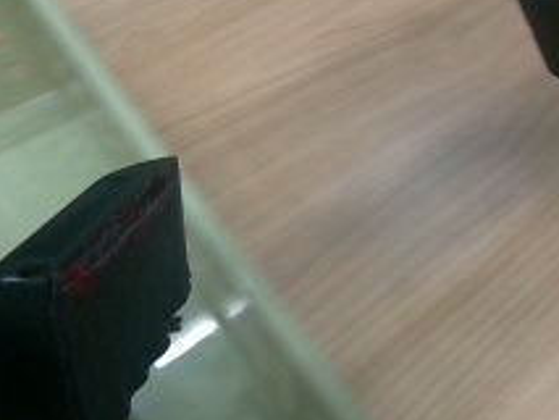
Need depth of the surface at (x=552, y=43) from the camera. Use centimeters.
10.1cm
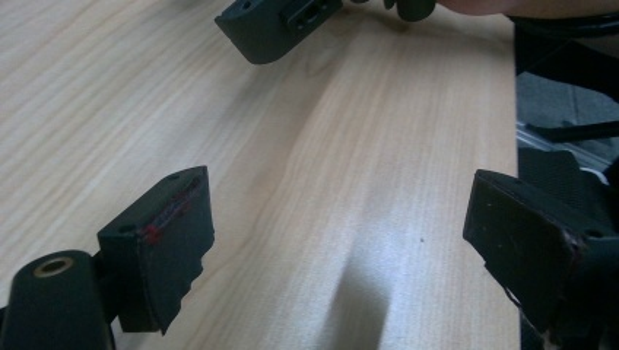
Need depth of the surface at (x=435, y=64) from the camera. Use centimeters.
21.5cm
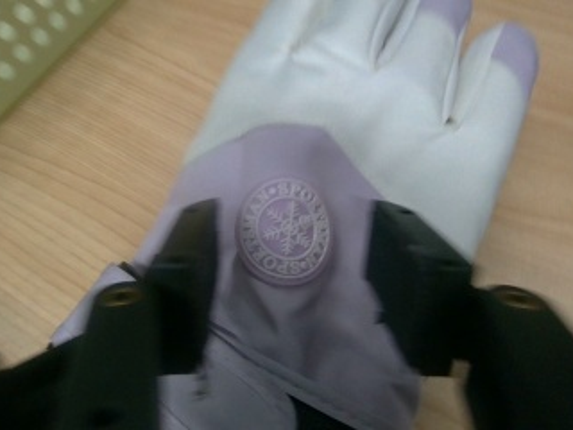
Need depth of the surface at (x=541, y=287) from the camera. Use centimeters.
17.3cm
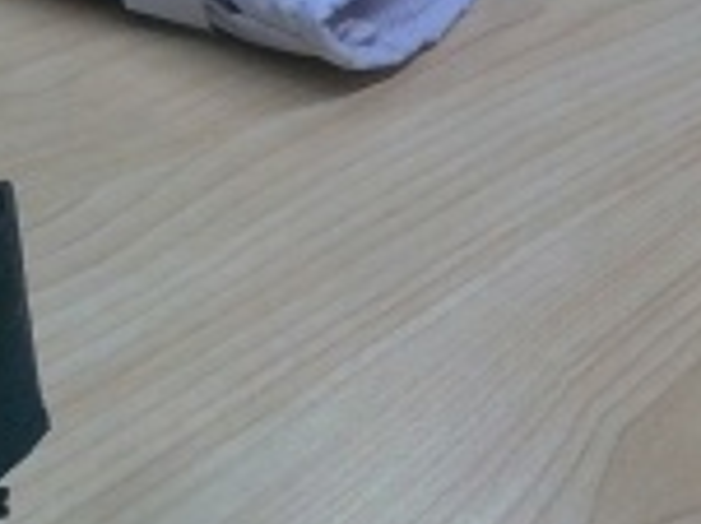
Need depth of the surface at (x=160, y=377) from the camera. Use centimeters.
18.3cm
